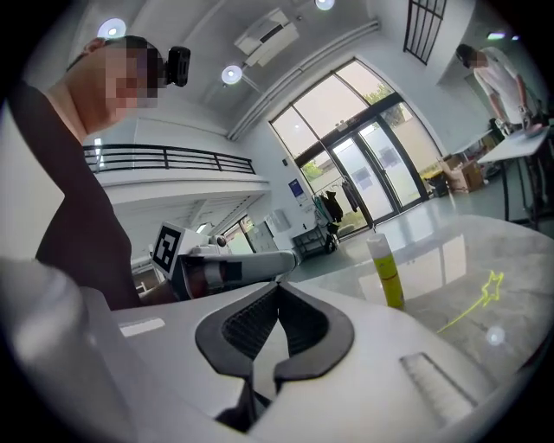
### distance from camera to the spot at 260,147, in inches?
The depth is 150.7 in.

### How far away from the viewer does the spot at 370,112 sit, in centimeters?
That's 228.6 cm.

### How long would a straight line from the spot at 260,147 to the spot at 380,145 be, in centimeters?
Straight line: 337.6 cm.

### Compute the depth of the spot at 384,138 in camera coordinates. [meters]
Looks like 2.319 m.

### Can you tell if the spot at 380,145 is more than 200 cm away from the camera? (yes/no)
yes

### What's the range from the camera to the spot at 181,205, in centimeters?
Depth: 252.6 cm.

